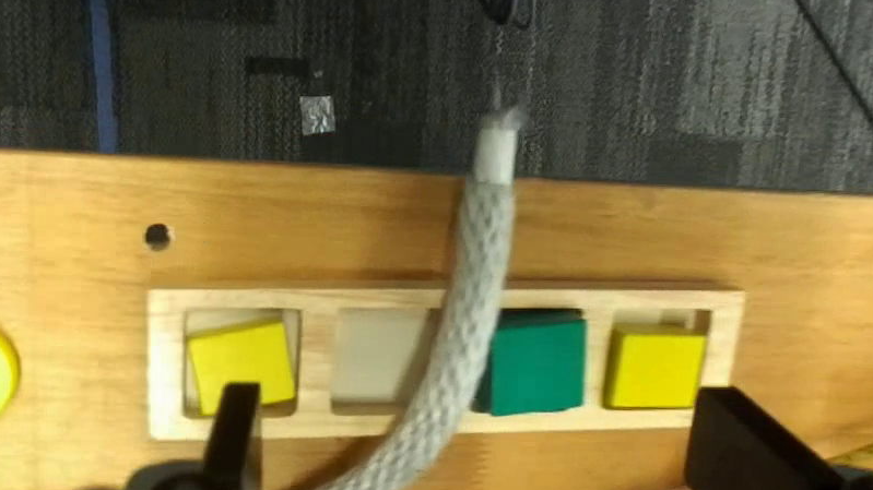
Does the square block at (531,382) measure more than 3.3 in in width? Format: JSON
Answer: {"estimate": false}
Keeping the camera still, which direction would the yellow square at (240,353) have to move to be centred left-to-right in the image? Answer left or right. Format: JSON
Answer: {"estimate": "right"}
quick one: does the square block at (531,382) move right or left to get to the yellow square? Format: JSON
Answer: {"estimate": "left"}
